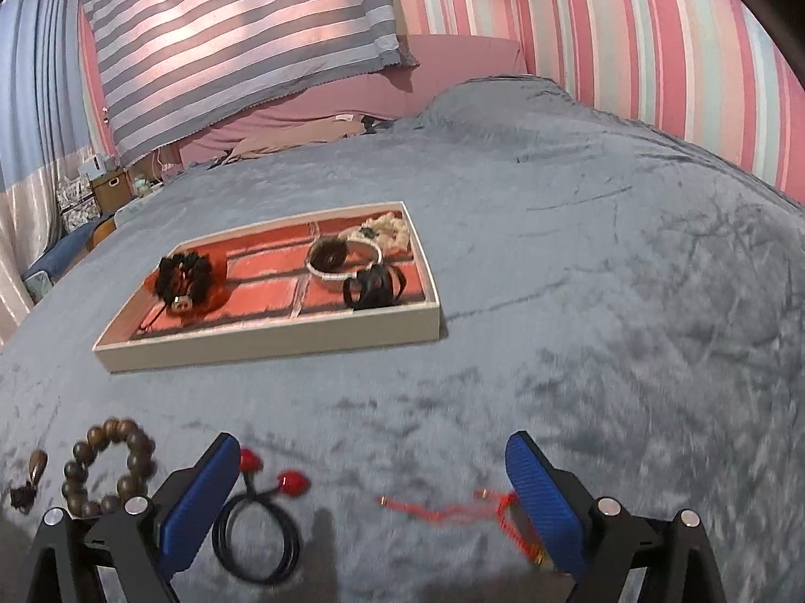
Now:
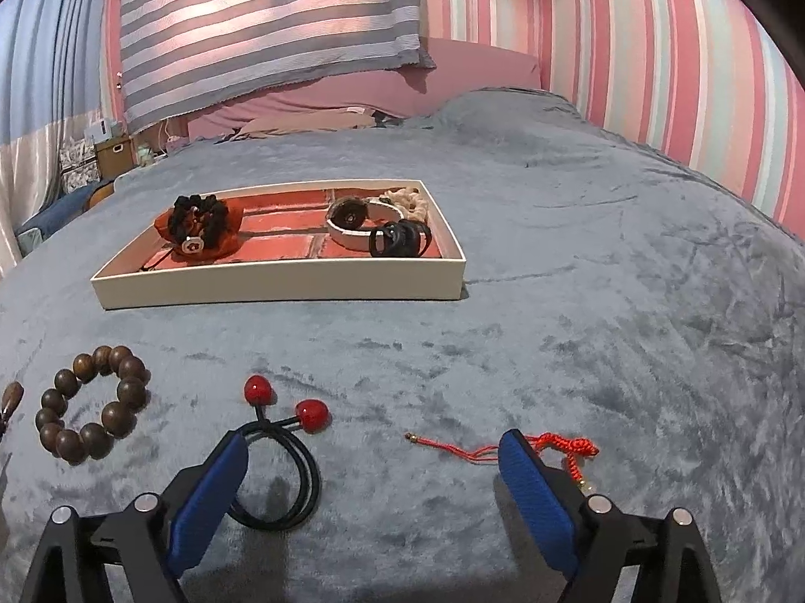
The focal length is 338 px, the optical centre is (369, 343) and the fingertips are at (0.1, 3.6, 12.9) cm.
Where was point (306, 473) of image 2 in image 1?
[289, 536]
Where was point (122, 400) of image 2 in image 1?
[133, 474]
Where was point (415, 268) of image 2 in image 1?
[387, 320]
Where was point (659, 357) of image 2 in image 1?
[652, 381]
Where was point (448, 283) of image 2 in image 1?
[424, 327]
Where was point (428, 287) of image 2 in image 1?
[404, 332]
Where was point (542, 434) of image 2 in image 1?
[506, 494]
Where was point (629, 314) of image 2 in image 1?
[621, 334]
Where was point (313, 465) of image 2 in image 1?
[295, 528]
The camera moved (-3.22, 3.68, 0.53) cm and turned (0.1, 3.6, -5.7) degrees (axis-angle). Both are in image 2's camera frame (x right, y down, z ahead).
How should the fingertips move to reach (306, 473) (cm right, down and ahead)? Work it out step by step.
Same point in image 1: (289, 536)
Lens distortion: too large to triangulate
Estimated depth ≈ 14.1 cm
Right of the camera ≈ -2.8 cm
Down from the camera ≈ 5.8 cm
Offset = (right, down, depth) − fingertips = (-2.8, 5.8, 14.1) − (0.1, 3.6, 12.9) = (-2.9, 2.2, 1.2) cm
Between the fingers? no
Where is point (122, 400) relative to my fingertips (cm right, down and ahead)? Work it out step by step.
Same point in image 1: (133, 474)
Lens distortion: too large to triangulate
Estimated depth ≈ 15.5 cm
Right of the camera ≈ -14.3 cm
Down from the camera ≈ 3.3 cm
Offset = (right, down, depth) − fingertips = (-14.3, 3.3, 15.5) − (0.1, 3.6, 12.9) = (-14.4, -0.3, 2.6) cm
Between the fingers? no
